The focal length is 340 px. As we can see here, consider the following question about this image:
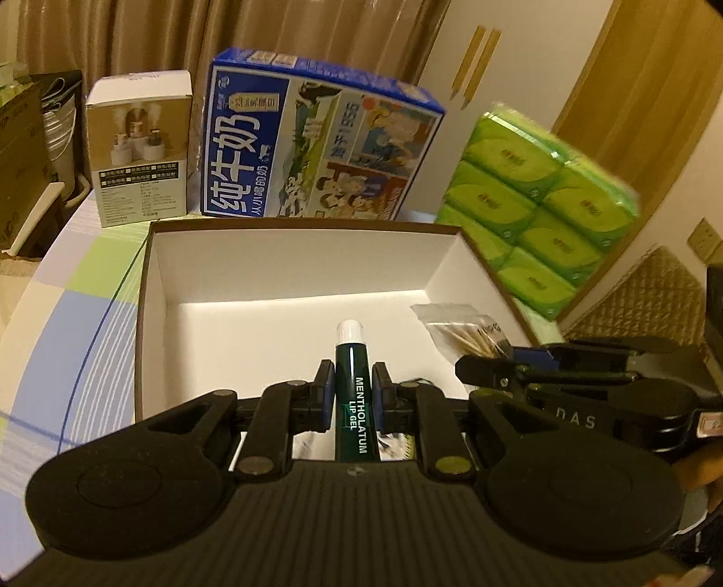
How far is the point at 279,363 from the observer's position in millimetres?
338

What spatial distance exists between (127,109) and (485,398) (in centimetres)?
41.8

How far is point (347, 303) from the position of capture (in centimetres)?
41.8

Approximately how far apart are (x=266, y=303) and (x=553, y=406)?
1.047 ft

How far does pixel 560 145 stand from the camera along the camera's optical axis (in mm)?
380

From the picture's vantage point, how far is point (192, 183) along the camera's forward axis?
445mm

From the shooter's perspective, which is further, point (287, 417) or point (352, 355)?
point (352, 355)

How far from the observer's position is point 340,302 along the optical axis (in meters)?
0.416

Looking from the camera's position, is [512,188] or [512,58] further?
[512,58]

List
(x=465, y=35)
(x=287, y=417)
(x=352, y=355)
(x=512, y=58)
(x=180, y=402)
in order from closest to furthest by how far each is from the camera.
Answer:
(x=287, y=417)
(x=352, y=355)
(x=180, y=402)
(x=512, y=58)
(x=465, y=35)

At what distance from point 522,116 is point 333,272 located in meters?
0.351

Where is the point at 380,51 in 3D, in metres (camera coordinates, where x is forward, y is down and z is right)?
(1.032, -0.884, 0.090)

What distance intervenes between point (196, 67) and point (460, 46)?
926mm

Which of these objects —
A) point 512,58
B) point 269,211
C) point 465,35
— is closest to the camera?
point 269,211

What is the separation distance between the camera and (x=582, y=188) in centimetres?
36.6

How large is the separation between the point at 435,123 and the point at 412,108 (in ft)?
0.122

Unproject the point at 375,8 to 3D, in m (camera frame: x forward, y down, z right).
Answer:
(0.905, -1.010, 0.070)

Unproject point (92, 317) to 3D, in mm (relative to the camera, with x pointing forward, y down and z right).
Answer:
(291, 32, -292)

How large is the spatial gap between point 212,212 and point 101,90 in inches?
9.59

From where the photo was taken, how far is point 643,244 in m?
0.695

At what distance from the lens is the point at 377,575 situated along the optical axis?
0.115 ft

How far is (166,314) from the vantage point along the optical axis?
0.325 m

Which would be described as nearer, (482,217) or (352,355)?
(352,355)
